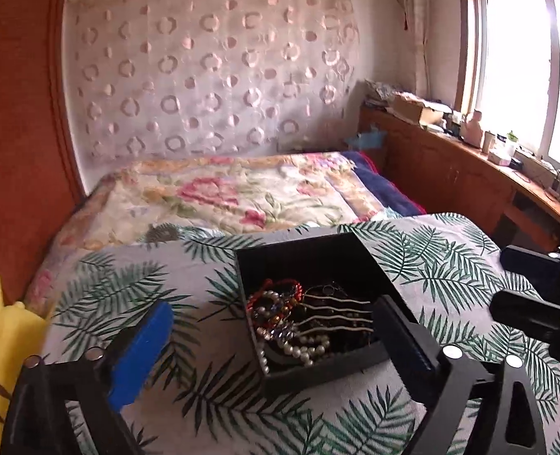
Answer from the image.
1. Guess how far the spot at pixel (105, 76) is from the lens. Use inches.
52.3 in
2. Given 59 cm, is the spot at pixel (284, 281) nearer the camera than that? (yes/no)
Yes
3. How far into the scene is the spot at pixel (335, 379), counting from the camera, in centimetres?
18.6 cm
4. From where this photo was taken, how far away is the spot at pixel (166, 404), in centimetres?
15.7 cm
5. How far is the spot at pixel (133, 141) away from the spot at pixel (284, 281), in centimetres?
199.9 cm
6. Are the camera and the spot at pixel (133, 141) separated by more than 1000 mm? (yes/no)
Yes
